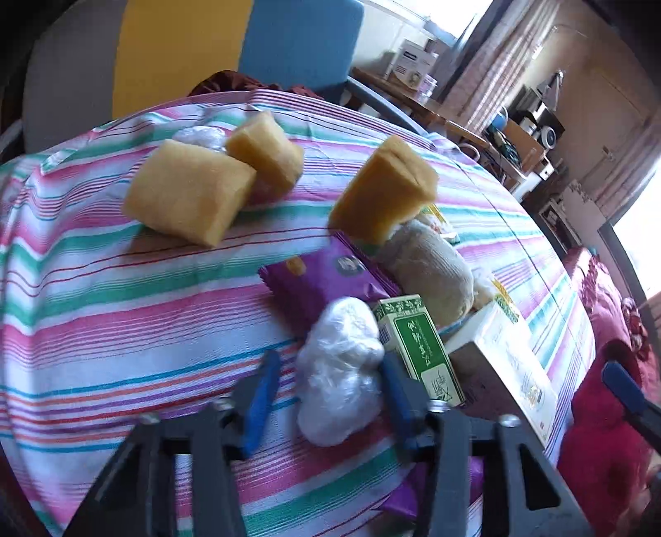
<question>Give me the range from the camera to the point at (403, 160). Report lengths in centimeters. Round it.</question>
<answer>15 centimeters</answer>
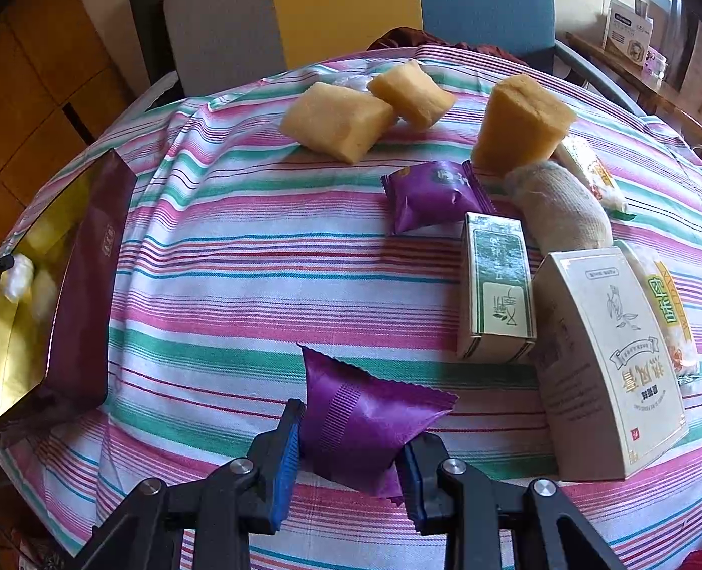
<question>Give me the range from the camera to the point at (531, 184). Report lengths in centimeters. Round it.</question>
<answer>16 centimeters</answer>
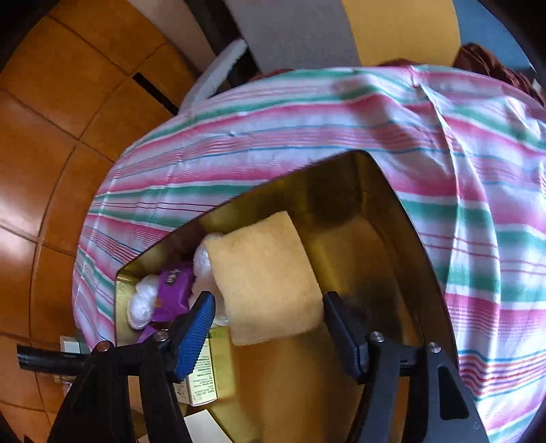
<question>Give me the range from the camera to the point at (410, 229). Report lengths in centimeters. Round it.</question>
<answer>9 centimeters</answer>
